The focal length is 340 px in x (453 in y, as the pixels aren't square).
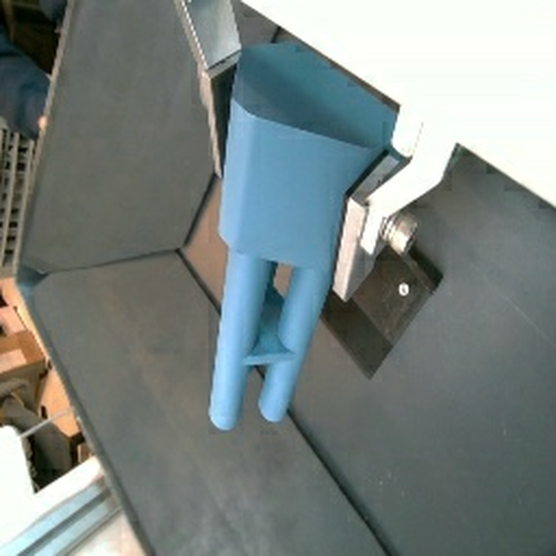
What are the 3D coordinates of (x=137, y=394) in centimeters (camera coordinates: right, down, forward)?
(-18.1, 11.8, 45.6)

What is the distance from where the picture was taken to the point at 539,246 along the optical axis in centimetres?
30.6

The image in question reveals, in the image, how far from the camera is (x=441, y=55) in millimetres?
63

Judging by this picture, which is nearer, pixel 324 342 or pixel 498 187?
pixel 498 187

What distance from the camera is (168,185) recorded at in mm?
479

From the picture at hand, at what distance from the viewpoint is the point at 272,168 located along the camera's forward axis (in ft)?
0.400

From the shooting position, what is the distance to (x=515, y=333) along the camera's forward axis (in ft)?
1.052

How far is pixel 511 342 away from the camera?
1.059ft

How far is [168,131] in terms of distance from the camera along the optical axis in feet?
1.468

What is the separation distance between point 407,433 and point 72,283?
49.2 centimetres

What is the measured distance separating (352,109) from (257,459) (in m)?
0.375

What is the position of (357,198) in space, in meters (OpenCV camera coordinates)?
(0.028, -0.019, 0.109)

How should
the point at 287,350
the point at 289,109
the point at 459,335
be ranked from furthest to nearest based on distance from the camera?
the point at 459,335 > the point at 287,350 > the point at 289,109

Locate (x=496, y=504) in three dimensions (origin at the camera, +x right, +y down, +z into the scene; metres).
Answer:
(0.228, 0.173, 0.341)

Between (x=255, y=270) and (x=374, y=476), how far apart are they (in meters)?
0.340

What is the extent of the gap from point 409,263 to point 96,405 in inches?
16.14

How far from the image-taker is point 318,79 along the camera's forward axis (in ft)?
0.466

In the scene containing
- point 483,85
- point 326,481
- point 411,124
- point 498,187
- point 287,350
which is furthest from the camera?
point 326,481

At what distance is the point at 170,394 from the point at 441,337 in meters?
0.339

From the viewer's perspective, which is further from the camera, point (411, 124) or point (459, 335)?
point (459, 335)

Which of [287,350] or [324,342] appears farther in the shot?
[324,342]

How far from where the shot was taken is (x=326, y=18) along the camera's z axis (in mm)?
76

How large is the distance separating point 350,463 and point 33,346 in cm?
230.7
